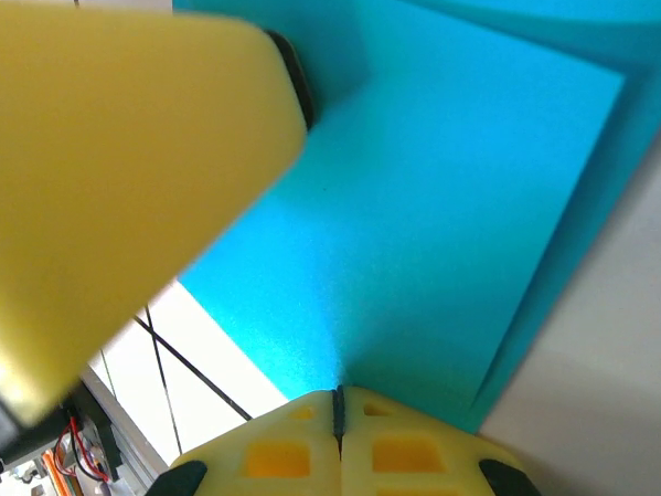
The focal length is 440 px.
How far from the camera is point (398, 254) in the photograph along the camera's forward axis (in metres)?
0.071

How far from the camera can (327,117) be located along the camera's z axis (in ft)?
0.236

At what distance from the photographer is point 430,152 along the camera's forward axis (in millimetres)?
61

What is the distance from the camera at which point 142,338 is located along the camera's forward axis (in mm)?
193

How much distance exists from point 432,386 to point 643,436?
3.1cm

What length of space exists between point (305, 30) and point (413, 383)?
0.063 meters

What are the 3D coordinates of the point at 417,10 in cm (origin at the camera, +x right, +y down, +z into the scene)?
(1.1, -3.0, 5.5)

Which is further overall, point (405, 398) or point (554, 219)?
point (405, 398)

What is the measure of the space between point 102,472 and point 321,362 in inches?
15.12

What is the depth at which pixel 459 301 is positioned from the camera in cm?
6.6

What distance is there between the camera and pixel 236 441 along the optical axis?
69 millimetres

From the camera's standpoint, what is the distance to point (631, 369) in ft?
0.167

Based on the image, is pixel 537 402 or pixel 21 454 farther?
pixel 21 454

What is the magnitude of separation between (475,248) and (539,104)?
0.020m

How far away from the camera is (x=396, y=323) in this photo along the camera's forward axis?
7.7 centimetres

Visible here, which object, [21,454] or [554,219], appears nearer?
[554,219]

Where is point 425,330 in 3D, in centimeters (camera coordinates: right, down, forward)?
(1.6, 1.4, 7.2)
